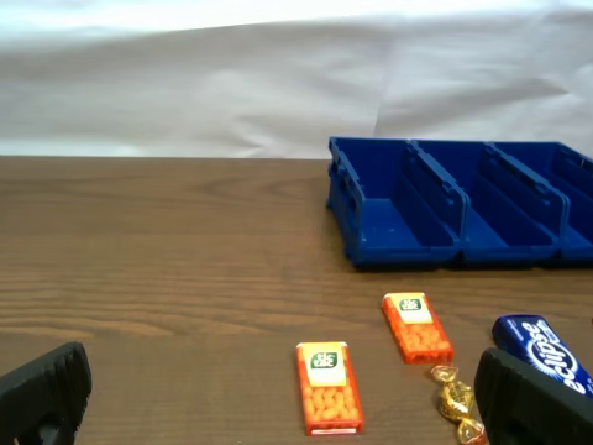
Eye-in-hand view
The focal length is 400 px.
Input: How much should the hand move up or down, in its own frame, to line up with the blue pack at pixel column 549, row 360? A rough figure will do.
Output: Move 0.14 m down.
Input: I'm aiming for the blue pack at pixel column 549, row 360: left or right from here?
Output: I'd say right.
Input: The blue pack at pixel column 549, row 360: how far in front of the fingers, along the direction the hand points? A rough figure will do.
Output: Estimated 0.15 m.
